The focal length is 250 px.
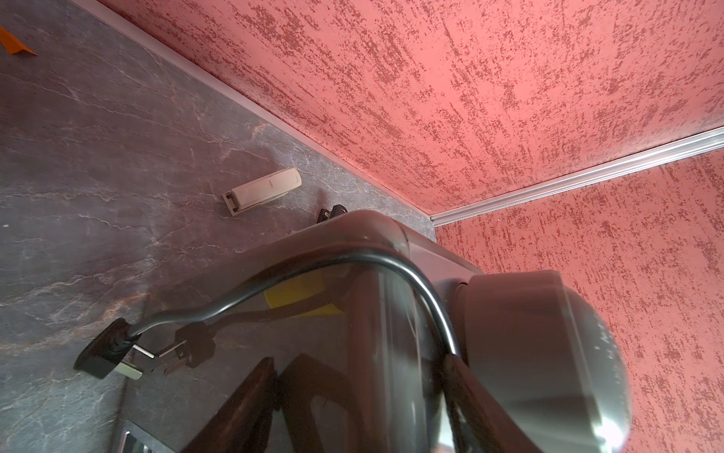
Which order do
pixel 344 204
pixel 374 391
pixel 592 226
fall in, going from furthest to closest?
1. pixel 592 226
2. pixel 344 204
3. pixel 374 391

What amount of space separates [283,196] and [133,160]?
18.3 cm

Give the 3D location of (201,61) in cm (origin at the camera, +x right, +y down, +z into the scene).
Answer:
(-22.1, -21.4, 35.6)

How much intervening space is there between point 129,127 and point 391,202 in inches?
21.17

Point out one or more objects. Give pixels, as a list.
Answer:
- black cord (352,259)

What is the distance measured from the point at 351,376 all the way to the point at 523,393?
0.179 ft

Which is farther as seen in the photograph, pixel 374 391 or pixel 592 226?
pixel 592 226

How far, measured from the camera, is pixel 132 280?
0.787ft

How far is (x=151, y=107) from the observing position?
28.6cm

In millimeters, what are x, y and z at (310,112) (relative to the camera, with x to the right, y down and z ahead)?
(-85, -186, 448)

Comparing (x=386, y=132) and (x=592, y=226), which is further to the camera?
(x=592, y=226)

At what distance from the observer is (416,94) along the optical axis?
16.51 inches

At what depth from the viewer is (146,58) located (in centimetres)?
29.3

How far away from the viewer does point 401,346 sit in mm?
74

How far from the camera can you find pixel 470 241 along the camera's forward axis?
0.882m

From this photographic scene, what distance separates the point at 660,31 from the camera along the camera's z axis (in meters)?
0.339

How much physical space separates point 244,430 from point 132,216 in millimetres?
272

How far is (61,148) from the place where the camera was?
0.222 m
